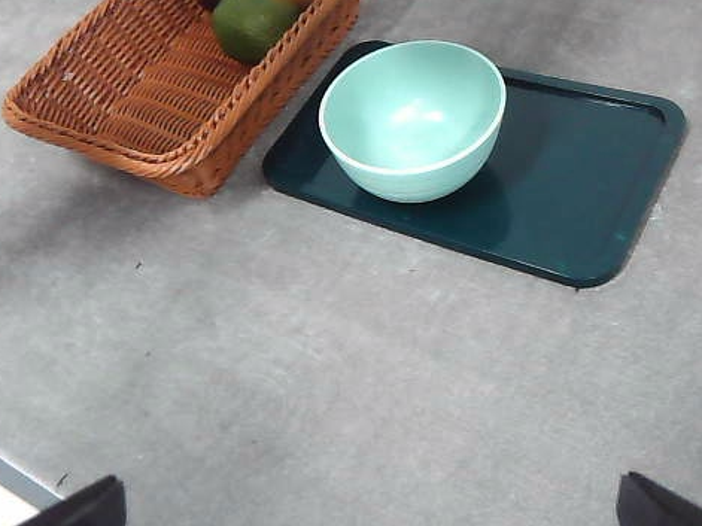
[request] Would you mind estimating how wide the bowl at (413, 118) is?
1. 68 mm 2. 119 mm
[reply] 2
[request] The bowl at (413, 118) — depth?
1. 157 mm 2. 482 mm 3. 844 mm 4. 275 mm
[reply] 2
